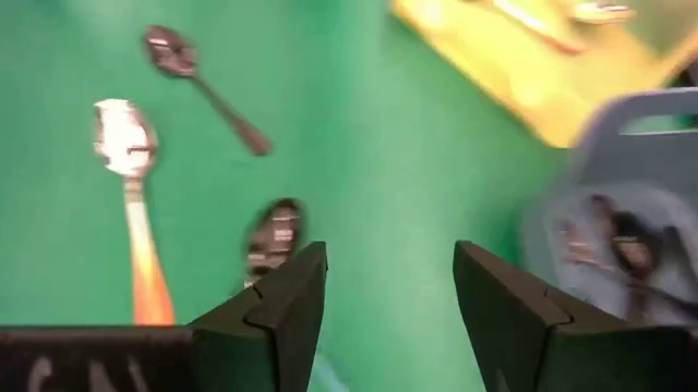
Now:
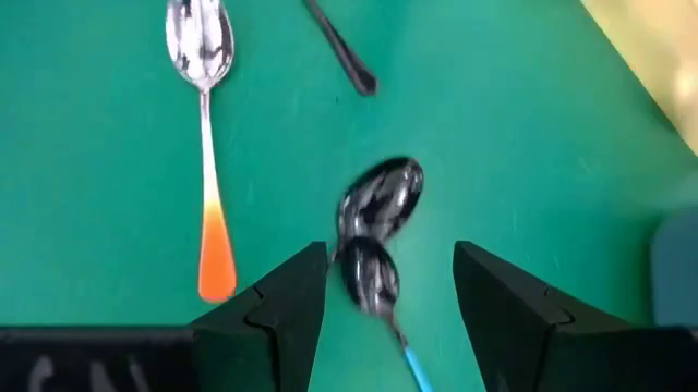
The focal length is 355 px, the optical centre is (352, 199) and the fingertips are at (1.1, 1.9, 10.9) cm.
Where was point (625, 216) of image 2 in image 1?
[493, 207]
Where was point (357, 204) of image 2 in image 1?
[257, 243]
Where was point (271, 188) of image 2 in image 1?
[192, 244]
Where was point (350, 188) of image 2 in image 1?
[252, 232]
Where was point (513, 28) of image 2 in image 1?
[378, 80]
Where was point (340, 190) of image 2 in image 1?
[247, 234]
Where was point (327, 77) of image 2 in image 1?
[229, 148]
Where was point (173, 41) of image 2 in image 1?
[97, 146]
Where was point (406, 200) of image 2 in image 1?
[291, 234]
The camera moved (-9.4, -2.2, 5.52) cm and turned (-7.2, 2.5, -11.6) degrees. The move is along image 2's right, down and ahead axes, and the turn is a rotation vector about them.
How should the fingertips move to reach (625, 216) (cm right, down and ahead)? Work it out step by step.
Match in image 1: (493, 207)
Lens distortion: small
With the camera's turn undone = (493, 207) rotated by (7.2, -2.5, 11.6) degrees = (476, 189)
Parallax in x = 476 - 625 = -149 px
Pixels from centre = 476 - 352 = 124 px
Depth = (focal length · move right - pixels from centre · move ahead) / parallax = (355 · (-9.4) - 124 · 5.52) / (-149) = (-3337 - 684.48) / (-149) = -4021.48 / (-149) = 27.0 cm
Right of the camera ≈ 21.0 cm
Down from the camera ≈ 1.3 cm
From the fingertips = (right, down, depth) - fingertips = (21.0, 1.3, 27.0) - (1.1, 1.9, 10.9) = (19.9, -0.6, 16.1) cm
If I closed now, would that point be between the fingertips? no
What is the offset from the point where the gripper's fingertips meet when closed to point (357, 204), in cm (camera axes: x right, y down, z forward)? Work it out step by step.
Match in image 1: (257, 243)
Lens distortion: small
With the camera's turn undone = (257, 243) rotated by (7.2, -2.5, 11.6) degrees = (238, 177)
Parallax in x = 238 - 357 = -119 px
Pixels from centre = 238 - 352 = -114 px
Depth = (focal length · move right - pixels from centre · move ahead) / parallax = (355 · (-9.4) - (-114) · 5.52) / (-119) = (-3337 - (-629.28)) / (-119) = -2707.72 / (-119) = 22.8 cm
Right of the camera = (x - centre x) · depth / focal length = (357 - 352) · 22.8 / 355 = 0.3 cm
Down from the camera = (y - centre y) · depth / focal length = (204 - 199) · 22.8 / 355 = 0.3 cm
From the fingertips = (right, down, depth) - fingertips = (0.3, 0.3, 22.8) - (1.1, 1.9, 10.9) = (-0.8, -1.6, 11.9) cm
If I closed now, would that point be between the fingertips? no
